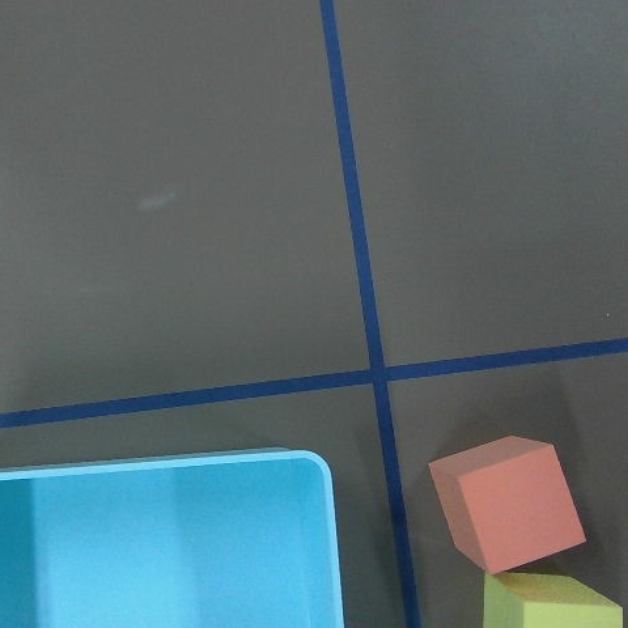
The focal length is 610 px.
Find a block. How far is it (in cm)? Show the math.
Location: (503, 489)
Endpoints: (487, 444), (527, 562)
Size in the image = √((527 − 487)² + (562 − 444)²) = 125 px
Real size ≈ 7.6 cm
Distance from the camera = focal length × real size / size in the image = 610 × 7.6 / 125 = 37.1 cm
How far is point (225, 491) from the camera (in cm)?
41.6
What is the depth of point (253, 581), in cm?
40.9
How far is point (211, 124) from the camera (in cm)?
44.2
